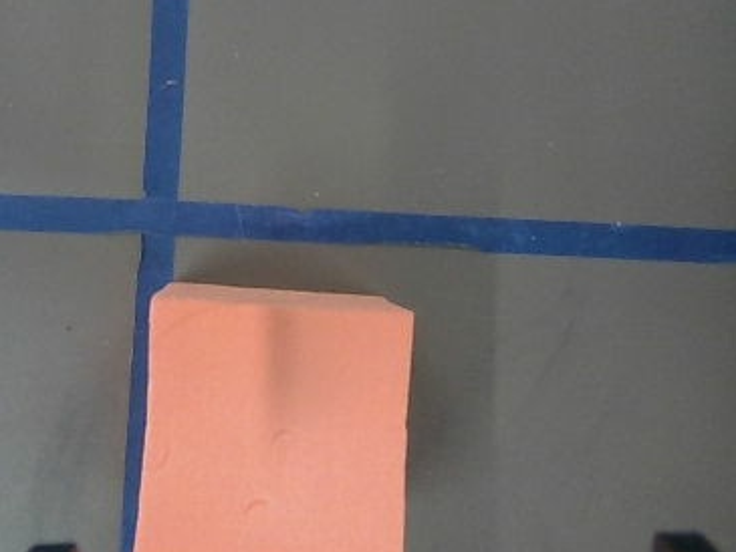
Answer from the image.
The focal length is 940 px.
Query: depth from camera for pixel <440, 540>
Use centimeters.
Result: 27.1
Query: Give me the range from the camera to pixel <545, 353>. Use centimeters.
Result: 27.1
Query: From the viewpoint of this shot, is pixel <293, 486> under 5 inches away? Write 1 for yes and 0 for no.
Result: 0
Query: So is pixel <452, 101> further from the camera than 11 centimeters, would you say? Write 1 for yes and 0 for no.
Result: 1
